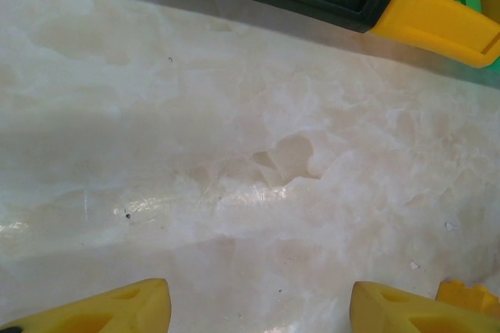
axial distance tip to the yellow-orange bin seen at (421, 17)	13cm
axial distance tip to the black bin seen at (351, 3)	11cm
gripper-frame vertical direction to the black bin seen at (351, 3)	Up
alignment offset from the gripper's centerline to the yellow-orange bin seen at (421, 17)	Right: 9cm and up: 7cm
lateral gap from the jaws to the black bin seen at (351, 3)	Right: 5cm
